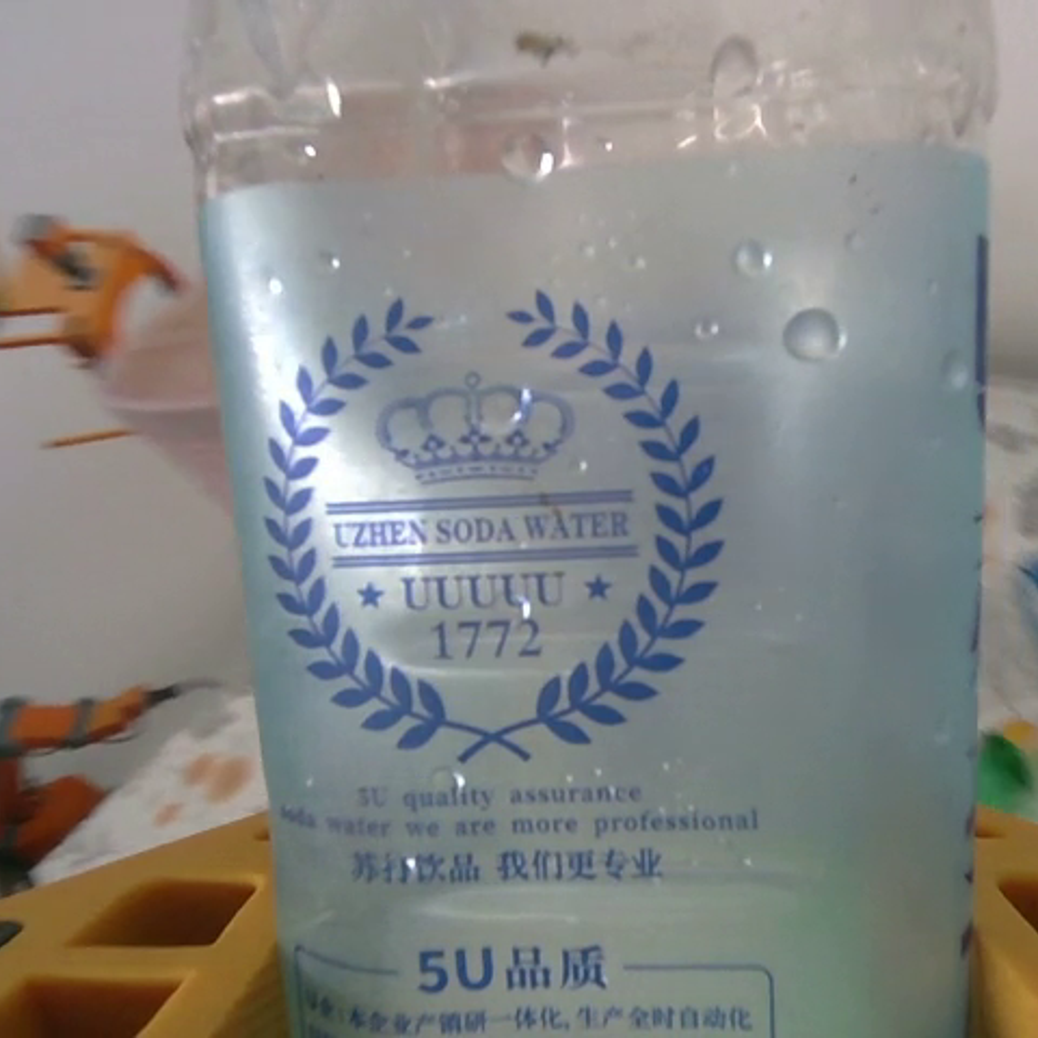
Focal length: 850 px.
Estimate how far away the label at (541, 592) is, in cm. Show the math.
True size ~ 5.0 cm
Opposite edges: (247, 592), (974, 592)
Size in pixels = 974 - 247 = 727 px
Depth = focal length * true size / size in pixels = 850 * 5.0 / 727 = 5.8 cm
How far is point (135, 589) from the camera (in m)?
0.745
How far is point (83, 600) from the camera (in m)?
0.719
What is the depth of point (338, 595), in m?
0.056
